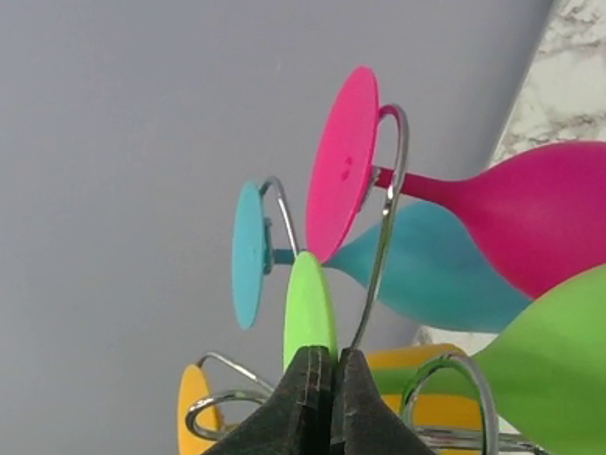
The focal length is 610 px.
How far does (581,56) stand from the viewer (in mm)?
602

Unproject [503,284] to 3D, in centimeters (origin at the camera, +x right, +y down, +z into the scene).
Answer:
(10.7, 3.0, 31.7)

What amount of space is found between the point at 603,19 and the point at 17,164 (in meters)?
0.582

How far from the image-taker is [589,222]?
0.231m

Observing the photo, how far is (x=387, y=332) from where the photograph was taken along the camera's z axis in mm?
789

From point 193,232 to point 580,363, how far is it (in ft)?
1.808

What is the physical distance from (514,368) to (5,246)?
581mm

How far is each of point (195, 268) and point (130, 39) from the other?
242 mm

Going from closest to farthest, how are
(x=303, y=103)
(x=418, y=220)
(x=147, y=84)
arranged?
(x=418, y=220) → (x=147, y=84) → (x=303, y=103)

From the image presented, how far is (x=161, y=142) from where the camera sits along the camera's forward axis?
2.109ft

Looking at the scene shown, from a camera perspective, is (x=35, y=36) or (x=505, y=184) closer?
(x=505, y=184)

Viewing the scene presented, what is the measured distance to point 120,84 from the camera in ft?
2.024

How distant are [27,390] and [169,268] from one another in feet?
0.671

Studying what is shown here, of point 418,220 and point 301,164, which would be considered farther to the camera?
point 301,164

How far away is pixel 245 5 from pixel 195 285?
30.0 cm

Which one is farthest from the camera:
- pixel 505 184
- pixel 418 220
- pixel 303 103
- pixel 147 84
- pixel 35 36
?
pixel 303 103

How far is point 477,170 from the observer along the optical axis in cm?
75.0

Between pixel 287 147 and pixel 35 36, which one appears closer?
pixel 35 36

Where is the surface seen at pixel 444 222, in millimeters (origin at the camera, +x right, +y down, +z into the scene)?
(76, -3, 323)

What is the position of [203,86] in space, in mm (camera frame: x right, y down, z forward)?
(-98, -140, 637)

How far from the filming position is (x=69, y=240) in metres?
0.647

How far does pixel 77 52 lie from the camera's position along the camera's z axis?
59.9 centimetres

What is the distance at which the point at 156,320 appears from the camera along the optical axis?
698 mm
